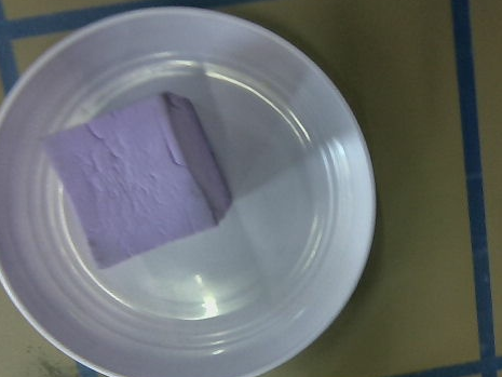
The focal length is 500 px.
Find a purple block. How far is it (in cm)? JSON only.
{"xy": [145, 185], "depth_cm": 21.4}
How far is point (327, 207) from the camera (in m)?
0.276
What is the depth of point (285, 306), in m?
0.286
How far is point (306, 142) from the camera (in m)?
0.270
